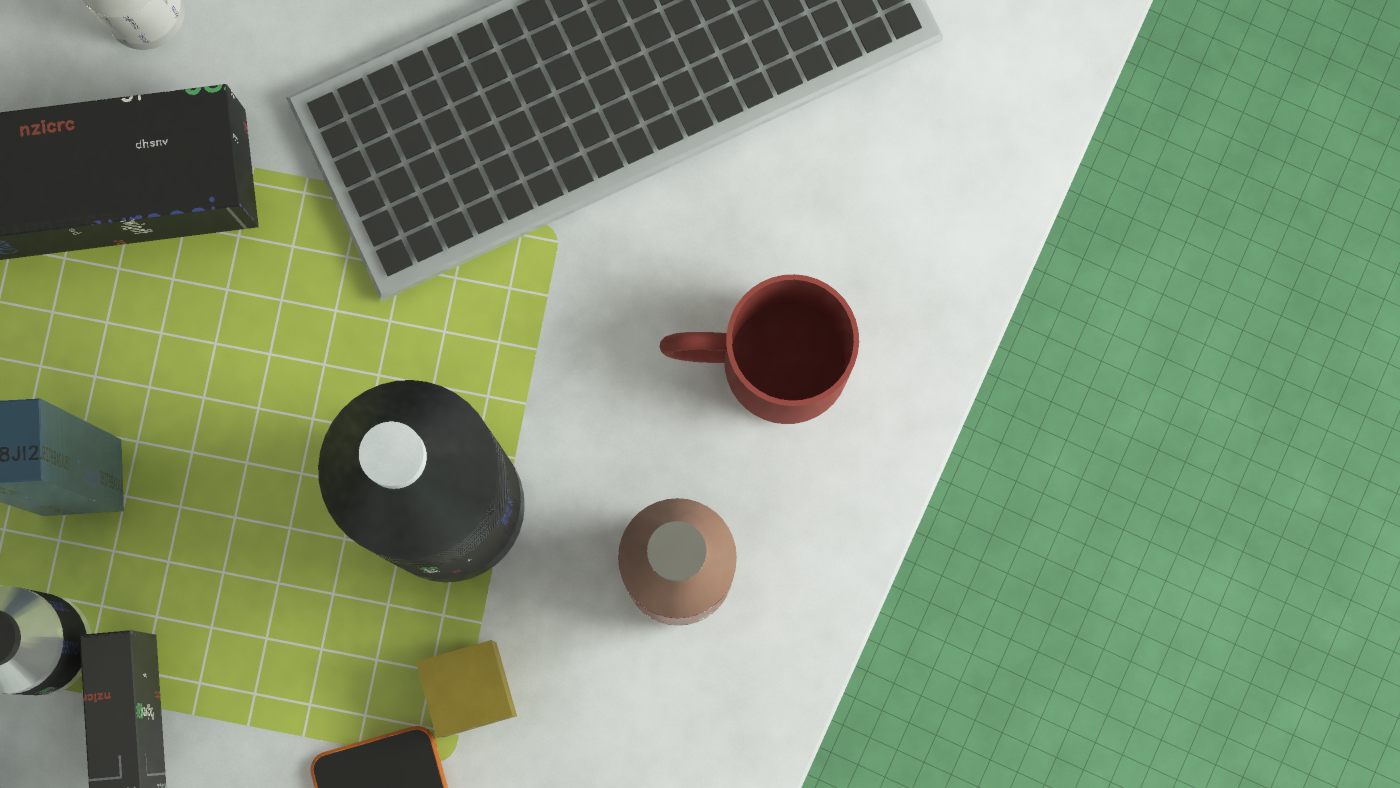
Estimate depth: the bottle @ <677, 561>. Report lengths in feet. Format: JSON
=> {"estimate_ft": 4.8}
How far back from the lens is the box @ <57, 461>, in feet? Format: JSON
=> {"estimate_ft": 4.8}
Depth check: which is nearer the camera, the spot at pixel <1351, 768> or the keyboard @ <567, 110>? Format: JSON
=> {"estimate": "keyboard @ <567, 110>"}
When you look at this photo, can you tell me which of the two, the spot at pixel <1321, 103> or the spot at pixel <182, 169>, is positioned farther away from the camera that took it? Format: JSON
=> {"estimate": "spot at pixel <1321, 103>"}
I'd like to know the distance between the box @ <57, 461> and the keyboard @ <567, 110>. Report lengths in feet. Format: JSON
=> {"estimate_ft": 1.2}
